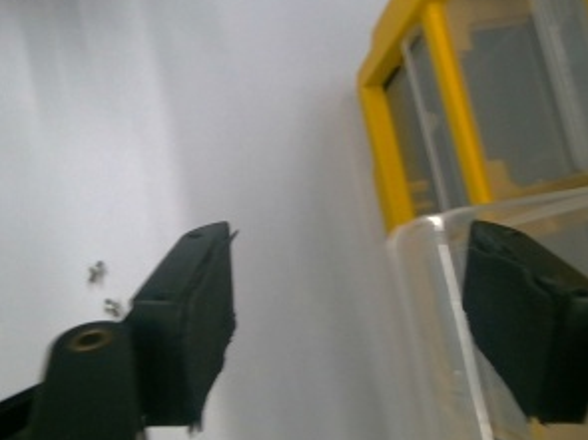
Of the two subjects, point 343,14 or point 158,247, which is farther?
point 343,14

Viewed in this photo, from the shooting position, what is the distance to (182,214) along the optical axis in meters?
0.31

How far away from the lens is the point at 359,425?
0.30 metres

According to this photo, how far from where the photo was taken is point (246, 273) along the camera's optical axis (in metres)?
0.31

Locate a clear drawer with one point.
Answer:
(431, 315)

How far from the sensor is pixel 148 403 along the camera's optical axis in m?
0.07

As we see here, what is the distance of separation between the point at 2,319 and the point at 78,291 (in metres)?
0.05

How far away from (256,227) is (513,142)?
0.594 feet

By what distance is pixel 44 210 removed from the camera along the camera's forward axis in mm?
298

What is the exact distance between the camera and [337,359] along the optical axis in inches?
12.15

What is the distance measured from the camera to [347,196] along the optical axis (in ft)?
1.08

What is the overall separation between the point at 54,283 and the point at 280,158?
17.7cm

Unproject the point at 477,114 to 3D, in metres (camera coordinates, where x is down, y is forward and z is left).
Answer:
(-0.053, 0.215, -0.093)

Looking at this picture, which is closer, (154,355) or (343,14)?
(154,355)

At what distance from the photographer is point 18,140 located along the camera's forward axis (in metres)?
0.30

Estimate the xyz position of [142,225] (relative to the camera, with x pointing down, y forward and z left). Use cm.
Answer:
(0.4, 30.6, 10.5)

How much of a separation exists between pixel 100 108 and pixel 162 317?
28.9cm

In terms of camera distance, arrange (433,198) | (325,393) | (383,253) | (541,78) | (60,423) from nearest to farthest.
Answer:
(60,423) → (541,78) → (433,198) → (325,393) → (383,253)
